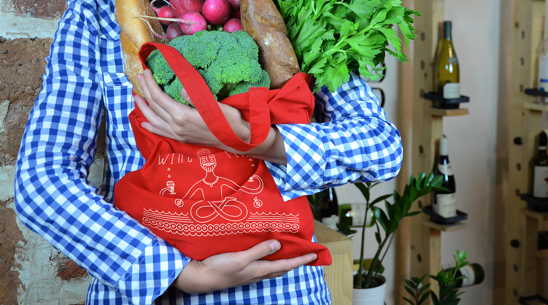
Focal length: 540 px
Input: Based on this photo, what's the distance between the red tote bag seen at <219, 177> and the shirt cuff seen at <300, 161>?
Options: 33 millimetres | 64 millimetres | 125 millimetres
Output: 125 millimetres
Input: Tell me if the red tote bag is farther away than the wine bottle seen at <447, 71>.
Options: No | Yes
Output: No
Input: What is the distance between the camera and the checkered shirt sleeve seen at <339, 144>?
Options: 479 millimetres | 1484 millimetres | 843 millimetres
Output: 843 millimetres
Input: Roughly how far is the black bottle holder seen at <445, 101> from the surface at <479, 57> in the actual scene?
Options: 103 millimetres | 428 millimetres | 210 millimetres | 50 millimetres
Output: 428 millimetres
